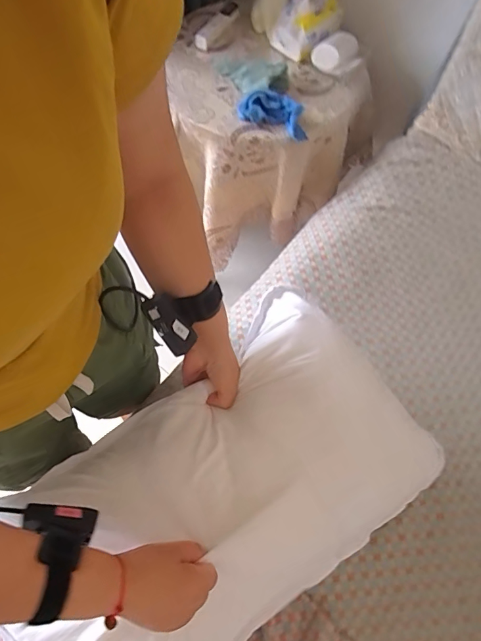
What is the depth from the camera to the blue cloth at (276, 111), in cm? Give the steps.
Edges: (237, 109), (305, 133)
True size across the line of sight ≈ 15.0 cm
Size in pixels = sqrt((305 - 237)^2 + (133 - 109)^2) = 72 px
Focal length ≈ 410 px
Depth = focal length * true size / size in pixels = 410 * 15.0 / 72 = 85.4 cm
